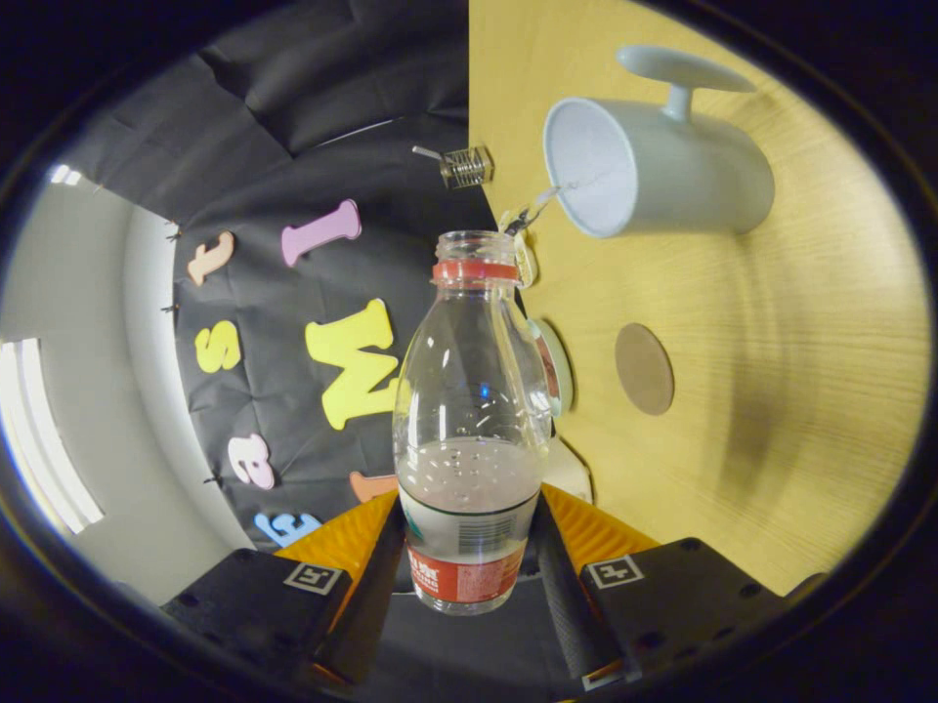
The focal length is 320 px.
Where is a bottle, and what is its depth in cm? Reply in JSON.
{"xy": [469, 410], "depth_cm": 9.8}
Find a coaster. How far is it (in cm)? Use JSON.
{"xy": [644, 368], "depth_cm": 27.8}
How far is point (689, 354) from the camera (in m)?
0.208
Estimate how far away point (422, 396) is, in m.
0.101
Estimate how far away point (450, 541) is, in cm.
9.9
